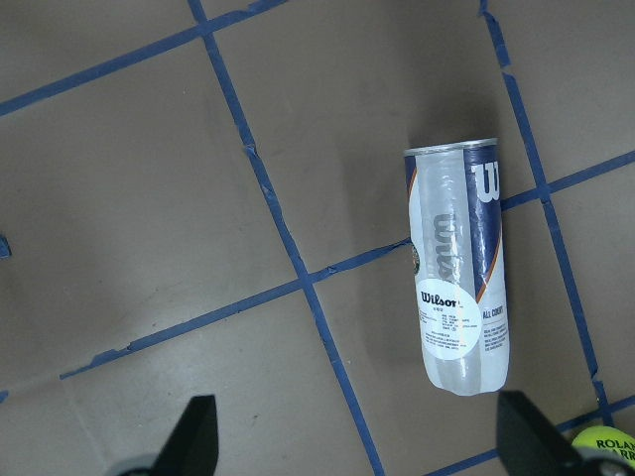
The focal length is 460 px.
**Question:** Please tell me the depth of the surface at (x=229, y=76) as seen from the camera.
**Answer:** 15.7 inches

**Question:** Compute the depth of the surface at (x=571, y=293) in camera coordinates.
**Answer:** 17.5 inches

**Question:** From this vantage point, how far off is the surface at (x=317, y=300)?
**Answer:** 17.1 inches

